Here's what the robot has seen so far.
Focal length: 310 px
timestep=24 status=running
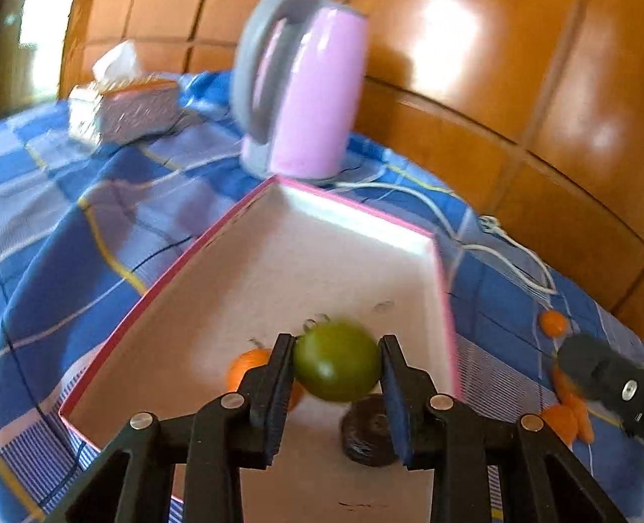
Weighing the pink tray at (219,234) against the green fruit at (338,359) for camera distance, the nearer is the green fruit.
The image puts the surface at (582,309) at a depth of 379 mm.
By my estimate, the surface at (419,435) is 68 mm from the camera.
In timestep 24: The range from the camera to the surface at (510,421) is 183 mm.
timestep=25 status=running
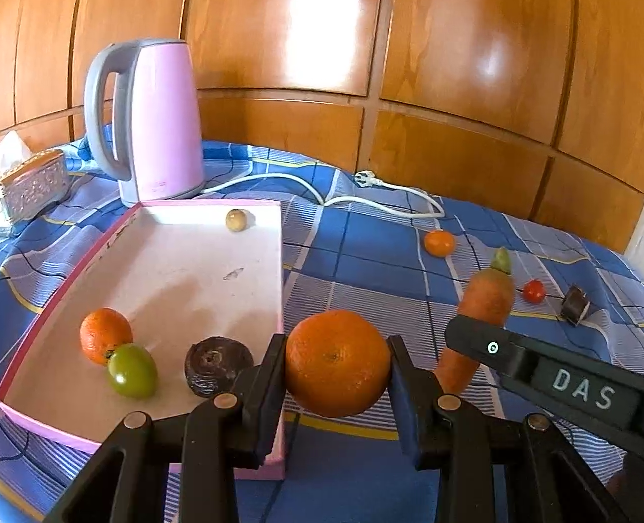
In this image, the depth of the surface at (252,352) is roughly 205 mm.
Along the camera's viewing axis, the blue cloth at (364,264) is 329 mm out.
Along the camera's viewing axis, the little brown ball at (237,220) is 342 mm out.
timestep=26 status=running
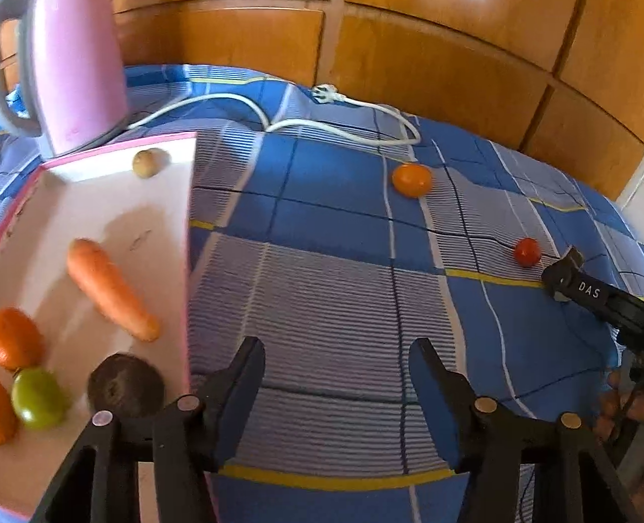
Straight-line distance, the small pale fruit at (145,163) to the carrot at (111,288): 143 mm.
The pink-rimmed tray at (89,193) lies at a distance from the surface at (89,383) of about 202 mm.
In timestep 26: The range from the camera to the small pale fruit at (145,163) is 235 mm.
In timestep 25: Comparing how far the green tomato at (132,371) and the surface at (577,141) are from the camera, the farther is the surface at (577,141).
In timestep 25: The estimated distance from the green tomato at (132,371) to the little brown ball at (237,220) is 225 mm.
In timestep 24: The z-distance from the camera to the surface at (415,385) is 86 mm.
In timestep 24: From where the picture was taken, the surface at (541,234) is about 463 mm away.
